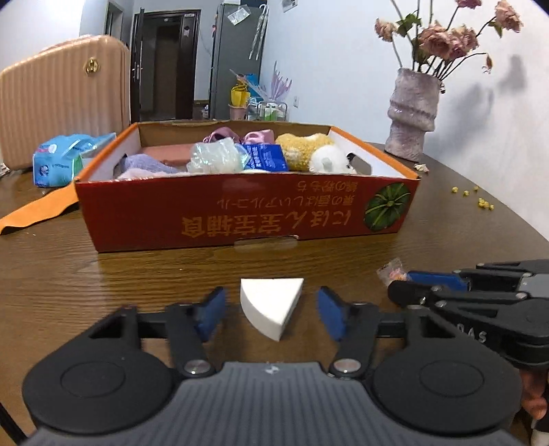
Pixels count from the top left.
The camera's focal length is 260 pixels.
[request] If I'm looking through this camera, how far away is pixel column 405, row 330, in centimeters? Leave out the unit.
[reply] 7.8
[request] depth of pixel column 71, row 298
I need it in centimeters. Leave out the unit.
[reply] 14.4
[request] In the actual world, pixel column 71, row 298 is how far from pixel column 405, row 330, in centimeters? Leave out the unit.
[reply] 21.2
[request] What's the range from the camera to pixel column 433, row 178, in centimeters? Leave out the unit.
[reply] 49.0
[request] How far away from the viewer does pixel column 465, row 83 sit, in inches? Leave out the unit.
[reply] 20.2
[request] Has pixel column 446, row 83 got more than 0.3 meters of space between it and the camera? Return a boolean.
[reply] true
